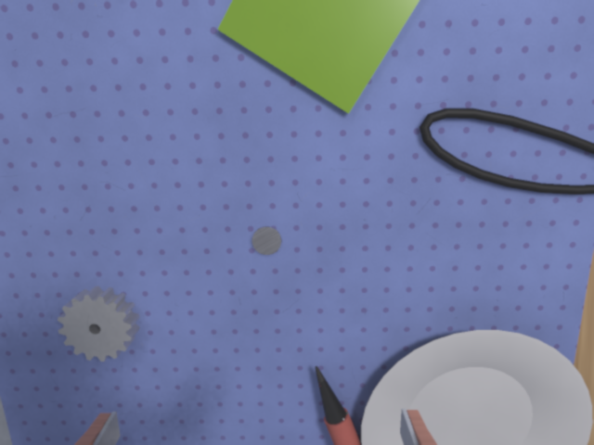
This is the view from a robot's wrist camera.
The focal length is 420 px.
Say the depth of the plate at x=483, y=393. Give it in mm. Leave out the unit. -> 295
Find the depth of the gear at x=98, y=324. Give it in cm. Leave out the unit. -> 27.3
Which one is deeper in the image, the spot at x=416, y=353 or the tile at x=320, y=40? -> spot at x=416, y=353
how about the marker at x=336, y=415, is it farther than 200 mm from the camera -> Yes.
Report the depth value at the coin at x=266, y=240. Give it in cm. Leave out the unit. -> 26.9
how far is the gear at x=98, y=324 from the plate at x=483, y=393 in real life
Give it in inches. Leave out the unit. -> 10.5
